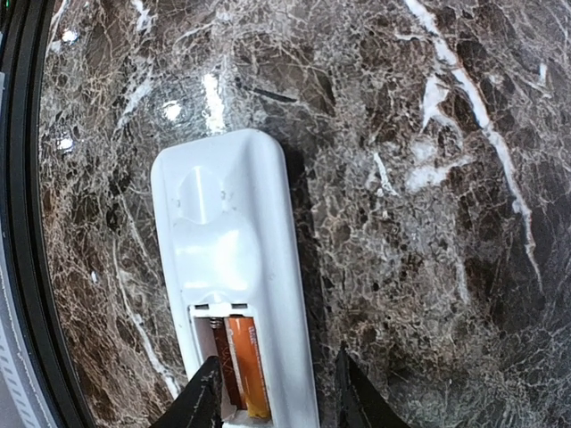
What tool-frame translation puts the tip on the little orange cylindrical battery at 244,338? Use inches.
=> left by 0.4 inches; up by 0.4 inches; forward by 0.3 inches
